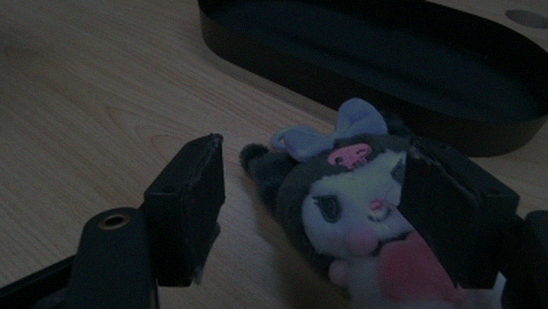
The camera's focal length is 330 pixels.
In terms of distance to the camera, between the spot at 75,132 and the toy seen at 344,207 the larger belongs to the spot at 75,132.
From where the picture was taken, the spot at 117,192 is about 174 millimetres away.
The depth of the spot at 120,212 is 71 millimetres.
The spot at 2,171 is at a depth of 181 millimetres.
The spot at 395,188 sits 121 millimetres from the camera.
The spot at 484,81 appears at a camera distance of 253 millimetres.
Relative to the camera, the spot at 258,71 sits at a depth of 249 millimetres.
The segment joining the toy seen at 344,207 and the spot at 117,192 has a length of 121 millimetres.
